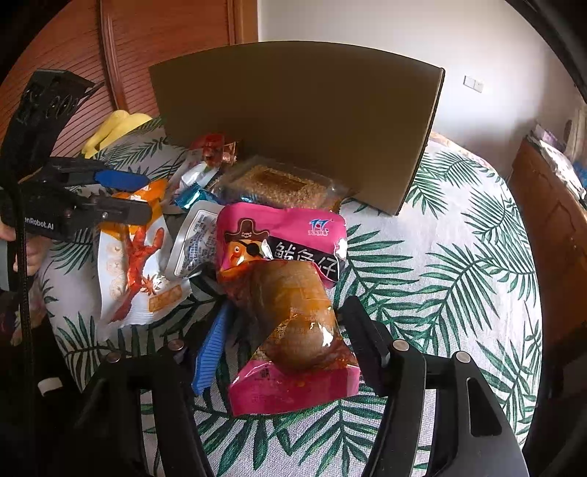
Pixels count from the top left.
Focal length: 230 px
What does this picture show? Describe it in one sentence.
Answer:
Black gripper fingers with blue parts are positioned around a pink snack pouch with a clear window, on a leaf-patterned tablecloth with other packets and a large cardboard box behind it.
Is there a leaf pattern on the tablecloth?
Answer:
Yes, green leaves
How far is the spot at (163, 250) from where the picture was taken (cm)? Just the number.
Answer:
13.8
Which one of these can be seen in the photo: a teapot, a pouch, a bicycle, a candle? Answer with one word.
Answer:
Pouch
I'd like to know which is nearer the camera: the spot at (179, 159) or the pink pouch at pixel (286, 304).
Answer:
pink pouch at pixel (286, 304)
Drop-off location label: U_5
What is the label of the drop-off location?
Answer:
U_5
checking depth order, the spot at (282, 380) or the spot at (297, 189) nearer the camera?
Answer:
spot at (282, 380)
